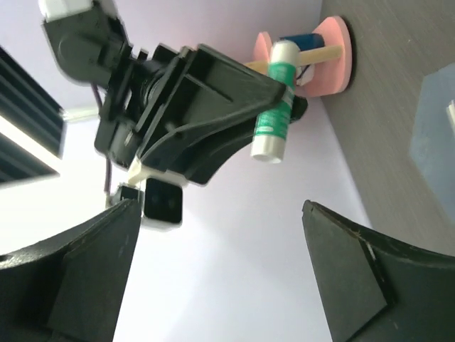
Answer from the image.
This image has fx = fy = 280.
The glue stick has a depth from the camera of 15.4 centimeters.
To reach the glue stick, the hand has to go right.
